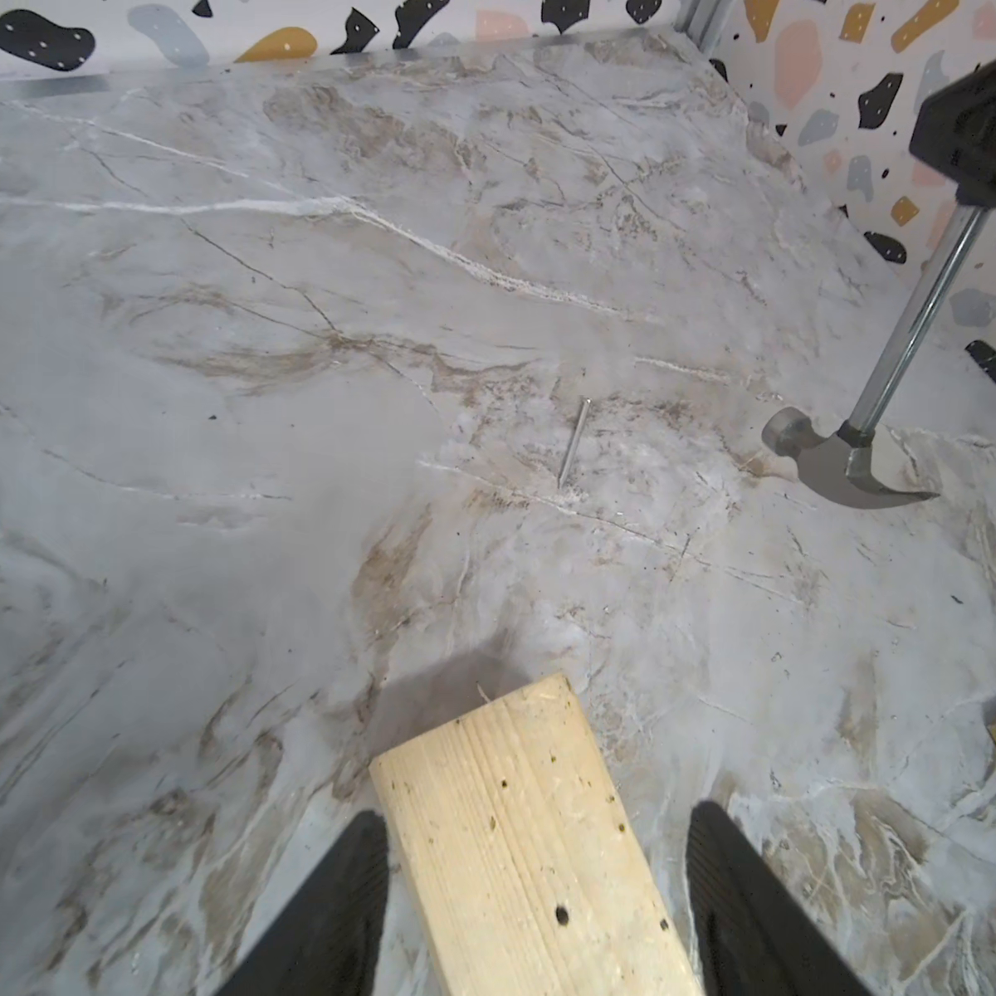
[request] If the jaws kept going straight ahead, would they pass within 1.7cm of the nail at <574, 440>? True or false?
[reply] False.
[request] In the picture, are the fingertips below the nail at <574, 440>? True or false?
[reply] True.
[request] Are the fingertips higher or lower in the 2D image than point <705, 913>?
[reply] Higher.
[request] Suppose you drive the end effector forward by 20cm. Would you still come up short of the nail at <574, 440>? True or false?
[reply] True.
